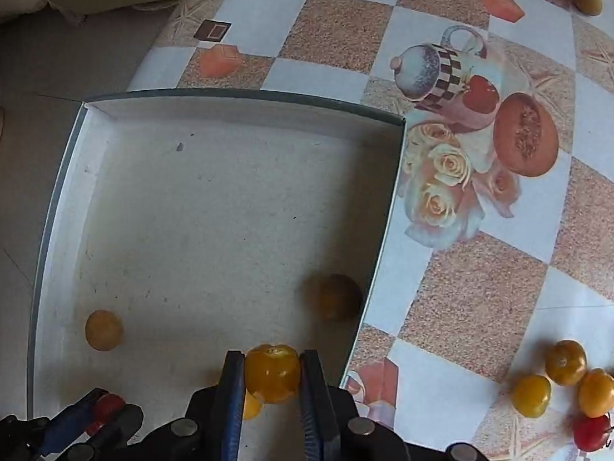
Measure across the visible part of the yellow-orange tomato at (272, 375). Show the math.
Real size ≈ 2.1 cm
Edge pixels: (272, 345), (272, 403)
Size in the image = 403 - 345 = 58 px
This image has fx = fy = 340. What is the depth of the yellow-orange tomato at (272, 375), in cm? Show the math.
Depth = focal length × real size / size in the image = 340 × 2.1 / 58 = 12.3 cm
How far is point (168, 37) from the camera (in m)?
0.21
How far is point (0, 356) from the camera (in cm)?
127.4
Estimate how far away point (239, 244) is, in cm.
18.5
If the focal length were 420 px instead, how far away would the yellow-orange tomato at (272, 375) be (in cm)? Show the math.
Depth = focal length × real size / size in the image = 420 × 2.1 / 58 = 15.2 cm
